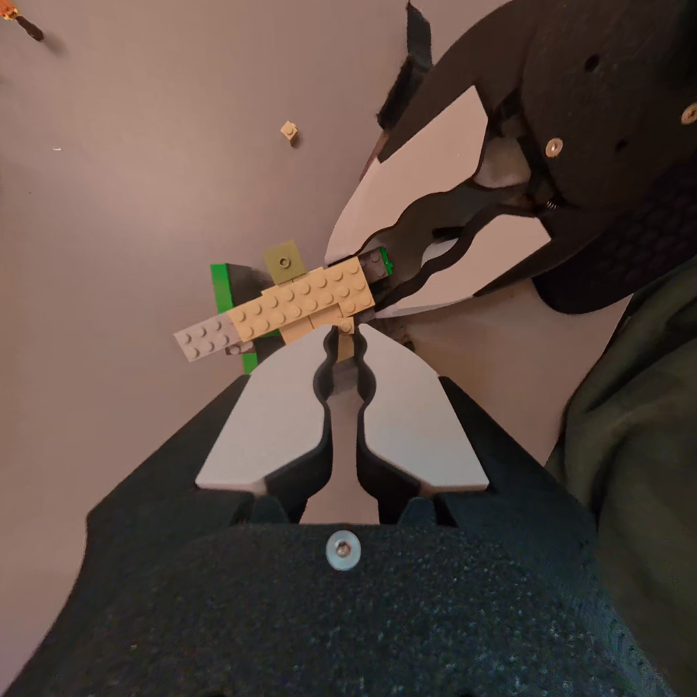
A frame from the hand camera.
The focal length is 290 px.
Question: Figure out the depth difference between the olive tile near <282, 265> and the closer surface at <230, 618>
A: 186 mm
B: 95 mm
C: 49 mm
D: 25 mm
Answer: B

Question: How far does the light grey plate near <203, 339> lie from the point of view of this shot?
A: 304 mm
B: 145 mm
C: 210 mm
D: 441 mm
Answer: B

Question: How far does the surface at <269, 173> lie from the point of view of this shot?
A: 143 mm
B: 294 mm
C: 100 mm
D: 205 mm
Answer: D

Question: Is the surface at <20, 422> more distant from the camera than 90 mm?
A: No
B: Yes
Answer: B

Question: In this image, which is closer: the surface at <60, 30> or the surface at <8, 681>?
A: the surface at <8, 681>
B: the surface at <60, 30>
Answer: B

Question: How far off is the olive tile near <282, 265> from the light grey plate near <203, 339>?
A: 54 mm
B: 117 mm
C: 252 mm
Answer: A

